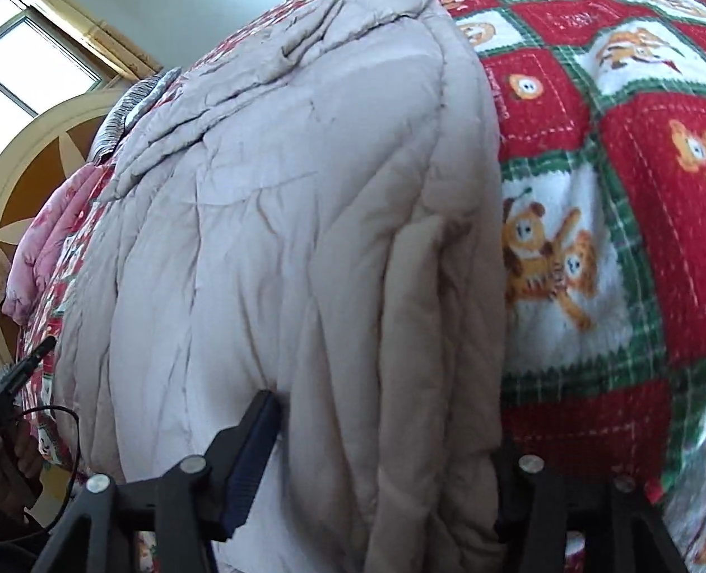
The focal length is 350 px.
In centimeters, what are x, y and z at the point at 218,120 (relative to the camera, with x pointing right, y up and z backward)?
(-11.2, 14.0, -24.7)

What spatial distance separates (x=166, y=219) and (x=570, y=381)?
0.813ft

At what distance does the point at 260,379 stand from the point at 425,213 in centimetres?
7.9

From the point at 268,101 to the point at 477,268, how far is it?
0.200m

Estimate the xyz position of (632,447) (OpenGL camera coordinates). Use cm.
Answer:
(7.6, -4.2, -6.2)

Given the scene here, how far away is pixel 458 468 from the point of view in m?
0.074

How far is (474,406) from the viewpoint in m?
0.079

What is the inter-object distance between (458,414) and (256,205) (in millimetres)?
128

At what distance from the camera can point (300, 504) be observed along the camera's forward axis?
85 millimetres

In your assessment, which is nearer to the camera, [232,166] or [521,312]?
[521,312]

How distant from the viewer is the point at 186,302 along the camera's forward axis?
16.1 cm

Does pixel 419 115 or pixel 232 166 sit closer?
pixel 419 115

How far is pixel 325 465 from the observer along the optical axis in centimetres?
8.4

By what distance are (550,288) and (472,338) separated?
3.3cm

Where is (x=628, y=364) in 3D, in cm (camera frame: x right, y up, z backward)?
(7.6, -2.0, -7.0)

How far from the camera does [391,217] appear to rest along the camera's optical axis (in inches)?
3.89

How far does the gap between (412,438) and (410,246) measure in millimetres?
48

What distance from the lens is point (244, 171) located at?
0.180 m

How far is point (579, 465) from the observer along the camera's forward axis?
0.070 meters

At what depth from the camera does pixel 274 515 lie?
0.298 ft

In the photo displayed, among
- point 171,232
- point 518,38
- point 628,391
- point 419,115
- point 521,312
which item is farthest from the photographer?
point 171,232

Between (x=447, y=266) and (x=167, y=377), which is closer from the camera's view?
(x=447, y=266)

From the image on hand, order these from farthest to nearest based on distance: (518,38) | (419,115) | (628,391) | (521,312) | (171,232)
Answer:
(171,232) > (518,38) > (419,115) > (521,312) > (628,391)
